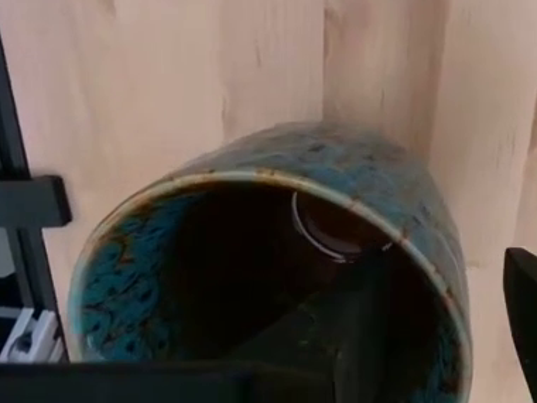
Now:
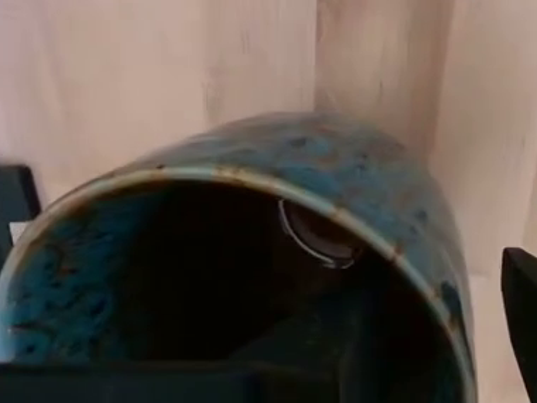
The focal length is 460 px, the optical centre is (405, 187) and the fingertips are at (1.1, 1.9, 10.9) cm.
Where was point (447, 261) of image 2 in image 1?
[445, 246]
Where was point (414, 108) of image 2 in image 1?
[413, 114]
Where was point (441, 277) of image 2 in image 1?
[441, 257]
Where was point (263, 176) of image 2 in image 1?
[294, 176]
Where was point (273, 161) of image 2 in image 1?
[300, 164]
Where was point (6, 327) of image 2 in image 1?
[77, 308]
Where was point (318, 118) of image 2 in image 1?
[328, 126]
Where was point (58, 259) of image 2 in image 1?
[121, 250]
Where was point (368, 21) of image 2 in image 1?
[369, 37]
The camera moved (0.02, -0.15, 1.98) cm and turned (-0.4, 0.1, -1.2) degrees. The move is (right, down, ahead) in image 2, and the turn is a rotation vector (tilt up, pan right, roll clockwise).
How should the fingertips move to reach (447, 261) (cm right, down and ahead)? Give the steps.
Same point in image 1: (445, 246)
Lens distortion: small
With the camera's turn undone = (445, 246) rotated by (0.4, -0.1, 1.2) degrees = (443, 244)
Shift in y = 244 - 261 = -17 px
Pixels from centre = 244 - 187 = 57 px
Depth = (focal length * move down - pixels from centre * move ahead) / shift = (460 * (-0.15) - 57 * 1.98) / (-17) = (-69 - 112.86) / (-17) = -181.86 / (-17) = 10.7 cm
Right of the camera = (x - centre x) * depth / focal length = (447 - 405) * 10.7 / 460 = 1.0 cm
Down from the camera = (y - centre y) * depth / focal length = (261 - 187) * 10.7 / 460 = 1.7 cm
Offset = (right, down, depth) - fingertips = (1.0, 1.7, 10.7) - (1.1, 1.9, 10.9) = (-0.1, -0.2, -0.2) cm
Would the fingertips close on that exact spot? yes
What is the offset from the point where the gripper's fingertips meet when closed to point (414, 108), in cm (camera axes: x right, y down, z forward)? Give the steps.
Same point in image 1: (413, 114)
Lens distortion: small
With the camera's turn undone = (413, 114) rotated by (0.4, -0.1, 1.2) degrees = (414, 111)
Shift in y = 111 - 108 = 3 px, too small to triangulate
Depth by eye: about 19.4 cm
Right of the camera = (x - centre x) * depth / focal length = (414 - 405) * 19.4 / 460 = 0.4 cm
Down from the camera = (y - centre y) * depth / focal length = (108 - 187) * 19.4 / 460 = -3.3 cm
Offset = (right, down, depth) - fingertips = (0.4, -3.3, 19.4) - (1.1, 1.9, 10.9) = (-0.7, -5.2, 8.5) cm
Would the fingertips close on that exact spot? no
